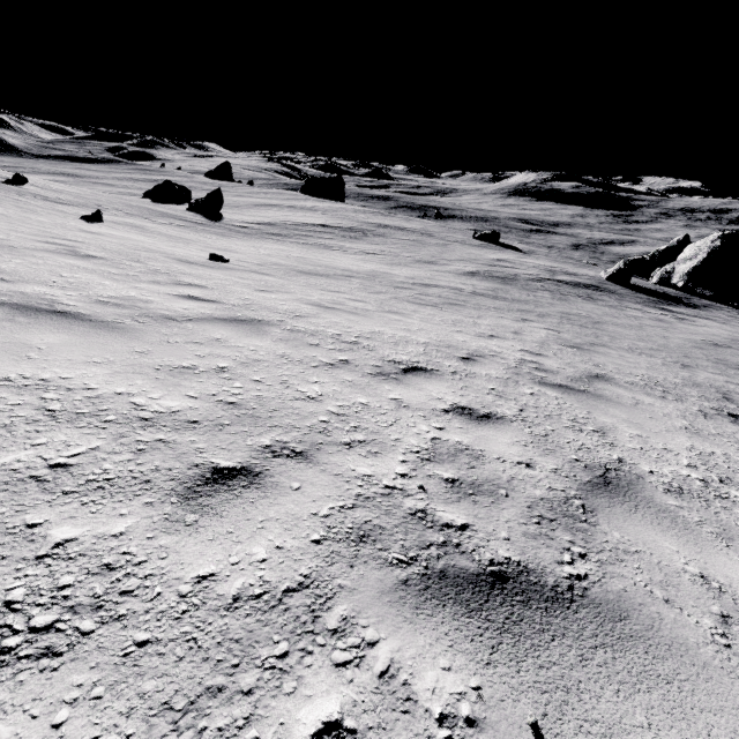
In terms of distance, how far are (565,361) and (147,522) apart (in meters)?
7.20

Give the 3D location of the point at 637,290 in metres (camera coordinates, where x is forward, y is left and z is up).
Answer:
(27.30, -19.83, 5.84)

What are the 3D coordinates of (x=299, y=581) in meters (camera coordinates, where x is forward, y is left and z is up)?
(1.38, 0.26, -0.79)

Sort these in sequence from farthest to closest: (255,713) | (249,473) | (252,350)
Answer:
(252,350) > (249,473) > (255,713)

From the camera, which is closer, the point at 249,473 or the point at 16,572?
the point at 16,572

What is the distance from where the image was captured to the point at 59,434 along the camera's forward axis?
1800 millimetres

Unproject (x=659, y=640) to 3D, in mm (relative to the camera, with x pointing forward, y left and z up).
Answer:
(1595, -1253, -1169)

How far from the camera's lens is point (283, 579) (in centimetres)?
137

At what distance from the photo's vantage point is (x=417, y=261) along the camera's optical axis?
2242 centimetres

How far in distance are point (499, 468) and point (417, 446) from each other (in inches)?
23.9

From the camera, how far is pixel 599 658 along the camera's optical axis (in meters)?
1.42

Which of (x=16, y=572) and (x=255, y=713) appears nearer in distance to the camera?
(x=255, y=713)

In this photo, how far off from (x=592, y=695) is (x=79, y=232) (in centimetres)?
1275

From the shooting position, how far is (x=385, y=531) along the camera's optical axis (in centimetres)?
175

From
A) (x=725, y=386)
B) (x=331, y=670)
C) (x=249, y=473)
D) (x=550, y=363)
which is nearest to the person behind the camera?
(x=331, y=670)

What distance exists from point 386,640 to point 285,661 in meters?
0.34

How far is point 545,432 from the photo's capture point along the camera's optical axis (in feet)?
11.4

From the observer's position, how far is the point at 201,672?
103 cm

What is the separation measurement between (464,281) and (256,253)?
9.77m

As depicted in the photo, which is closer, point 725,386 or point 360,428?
point 360,428

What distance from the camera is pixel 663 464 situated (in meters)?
3.45

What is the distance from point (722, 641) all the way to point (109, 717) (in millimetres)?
2415

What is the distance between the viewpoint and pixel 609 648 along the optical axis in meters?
1.48
